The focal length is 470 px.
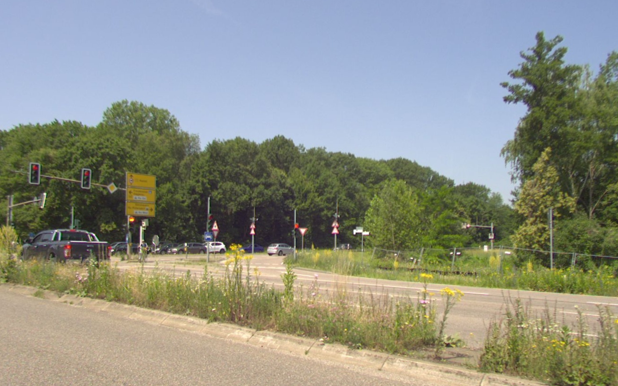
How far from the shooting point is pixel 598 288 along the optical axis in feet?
57.7

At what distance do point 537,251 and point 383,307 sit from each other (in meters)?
36.2

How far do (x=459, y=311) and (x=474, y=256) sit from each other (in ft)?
123

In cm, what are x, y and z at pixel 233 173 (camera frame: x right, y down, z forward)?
(-1242, -298, 7683)

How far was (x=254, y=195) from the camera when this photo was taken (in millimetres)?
77013

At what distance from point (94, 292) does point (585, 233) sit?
37.8 m

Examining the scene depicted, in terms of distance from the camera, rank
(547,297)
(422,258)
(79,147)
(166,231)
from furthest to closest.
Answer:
(166,231)
(79,147)
(422,258)
(547,297)

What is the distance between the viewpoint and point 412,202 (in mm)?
42810

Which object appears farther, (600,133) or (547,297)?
(600,133)

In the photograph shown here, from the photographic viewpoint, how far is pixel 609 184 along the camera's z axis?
51271mm

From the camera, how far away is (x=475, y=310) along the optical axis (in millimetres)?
11458

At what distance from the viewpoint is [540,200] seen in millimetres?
42601

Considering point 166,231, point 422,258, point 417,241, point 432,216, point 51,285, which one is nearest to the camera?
point 51,285

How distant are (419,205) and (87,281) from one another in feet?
125

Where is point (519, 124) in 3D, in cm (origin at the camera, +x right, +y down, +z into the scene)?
(2364, -743, 5487)

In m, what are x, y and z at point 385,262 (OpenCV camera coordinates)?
(6.93, 6.19, 43.09)

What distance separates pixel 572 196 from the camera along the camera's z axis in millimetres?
52987

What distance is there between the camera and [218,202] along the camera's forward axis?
73491 mm

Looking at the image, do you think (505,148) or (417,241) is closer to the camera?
(417,241)

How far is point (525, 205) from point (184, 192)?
51.5 meters

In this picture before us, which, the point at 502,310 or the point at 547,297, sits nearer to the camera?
the point at 502,310

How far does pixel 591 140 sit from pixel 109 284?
45116 millimetres

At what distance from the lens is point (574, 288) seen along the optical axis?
58.9ft
